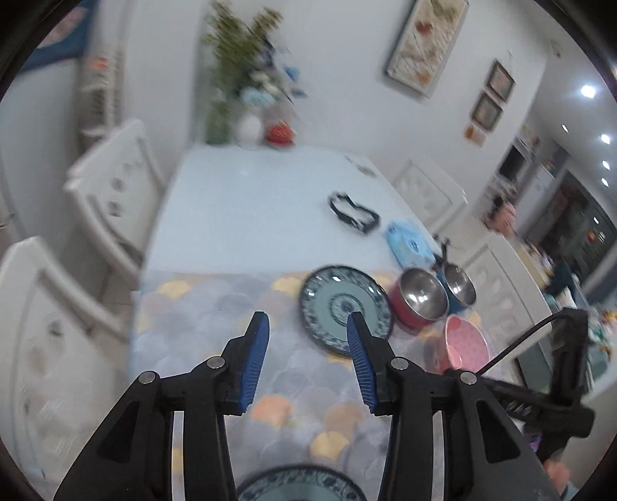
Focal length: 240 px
Prompt: If I'm looking through this camera, how far away is the point at 449,211?
Response: 72 cm

Prompt: I'd like the distance from the camera to the point at 277,204.
Response: 58 cm

Prompt: Depth reading at the point at 207,91?
Response: 62 cm

Prompt: Depth check: which is nearer the camera, the point at 273,300 or the point at 423,149?
Response: the point at 273,300

Prompt: please estimate depth for the point at 487,223
Response: 323 cm

Prompt: Depth estimate for the point at 337,222, please.
Response: 60 cm

